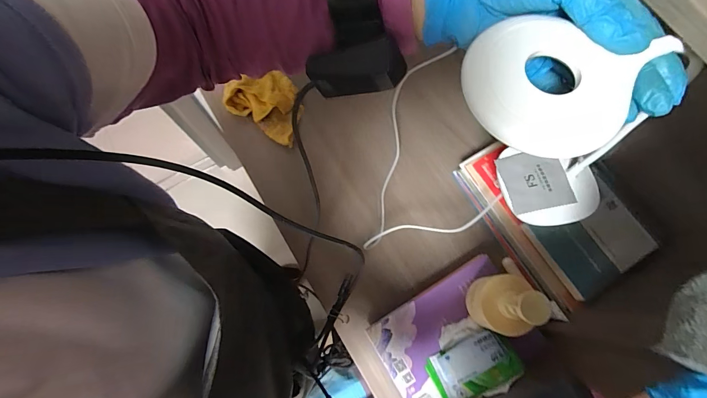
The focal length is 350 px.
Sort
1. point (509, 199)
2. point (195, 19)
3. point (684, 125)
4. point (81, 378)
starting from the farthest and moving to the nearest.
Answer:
1. point (684, 125)
2. point (509, 199)
3. point (195, 19)
4. point (81, 378)

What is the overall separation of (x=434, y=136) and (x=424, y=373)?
44.0 cm

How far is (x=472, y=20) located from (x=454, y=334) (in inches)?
17.64

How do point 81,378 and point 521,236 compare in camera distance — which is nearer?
point 81,378

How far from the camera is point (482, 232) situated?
63.7 cm

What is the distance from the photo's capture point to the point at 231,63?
0.296 m

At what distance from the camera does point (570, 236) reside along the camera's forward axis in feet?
1.835

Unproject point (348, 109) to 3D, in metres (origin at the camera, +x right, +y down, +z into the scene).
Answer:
(-0.010, -0.181, 0.704)

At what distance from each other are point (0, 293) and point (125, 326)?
0.229 ft

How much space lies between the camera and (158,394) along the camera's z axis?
0.212m

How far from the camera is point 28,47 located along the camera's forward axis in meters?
0.185

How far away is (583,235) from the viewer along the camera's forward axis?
0.562 m

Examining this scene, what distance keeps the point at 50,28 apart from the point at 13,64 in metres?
0.031

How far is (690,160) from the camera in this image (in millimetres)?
514

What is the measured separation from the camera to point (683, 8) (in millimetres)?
195

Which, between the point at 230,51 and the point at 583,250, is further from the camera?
the point at 583,250

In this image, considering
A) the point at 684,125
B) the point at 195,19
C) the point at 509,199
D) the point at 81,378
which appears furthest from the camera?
the point at 684,125

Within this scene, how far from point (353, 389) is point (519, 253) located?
0.620 meters

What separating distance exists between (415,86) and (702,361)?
0.648 m

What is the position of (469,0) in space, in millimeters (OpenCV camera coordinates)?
(74, -127, 223)

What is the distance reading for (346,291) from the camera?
46.8 centimetres

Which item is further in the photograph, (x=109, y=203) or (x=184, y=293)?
(x=184, y=293)

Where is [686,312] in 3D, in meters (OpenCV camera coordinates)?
(0.189, 0.065, 0.198)
